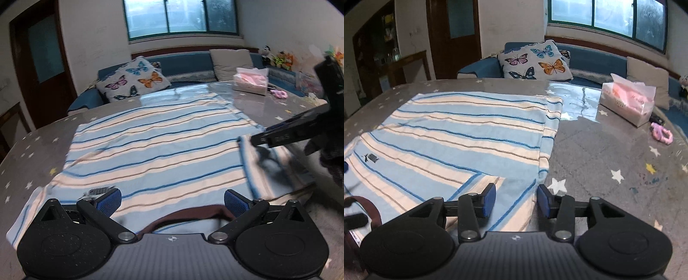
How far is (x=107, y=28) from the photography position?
4.453 ft

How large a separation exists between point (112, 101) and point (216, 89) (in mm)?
1099

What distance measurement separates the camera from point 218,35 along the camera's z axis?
2133 millimetres

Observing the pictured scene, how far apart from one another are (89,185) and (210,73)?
197.1 cm

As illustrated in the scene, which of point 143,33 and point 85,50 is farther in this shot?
point 143,33

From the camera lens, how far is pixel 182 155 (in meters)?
0.267

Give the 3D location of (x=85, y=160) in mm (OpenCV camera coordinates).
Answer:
(-170, 19, 280)

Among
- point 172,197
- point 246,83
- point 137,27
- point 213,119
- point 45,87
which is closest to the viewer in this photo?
point 172,197

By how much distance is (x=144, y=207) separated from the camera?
191 mm

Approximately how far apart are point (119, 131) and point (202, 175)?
0.746 feet

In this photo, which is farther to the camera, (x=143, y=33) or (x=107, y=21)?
(x=143, y=33)

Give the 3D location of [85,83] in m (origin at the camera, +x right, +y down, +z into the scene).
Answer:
(-1.078, -0.838, 1.652)

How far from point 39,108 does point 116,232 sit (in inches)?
103.31

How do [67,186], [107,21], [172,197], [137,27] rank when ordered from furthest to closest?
[137,27] → [107,21] → [67,186] → [172,197]

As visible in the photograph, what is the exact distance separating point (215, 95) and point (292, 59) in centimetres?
206.2

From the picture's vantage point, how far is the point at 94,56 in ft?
4.970

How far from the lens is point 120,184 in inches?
9.08

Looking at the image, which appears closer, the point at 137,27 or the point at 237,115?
the point at 237,115

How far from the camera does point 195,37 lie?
2.081m

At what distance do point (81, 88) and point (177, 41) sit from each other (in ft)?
5.087

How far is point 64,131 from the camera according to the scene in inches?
16.58

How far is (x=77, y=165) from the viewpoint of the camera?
27.1 cm

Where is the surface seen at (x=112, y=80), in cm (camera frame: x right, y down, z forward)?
(-58.8, -68.0, 137.8)
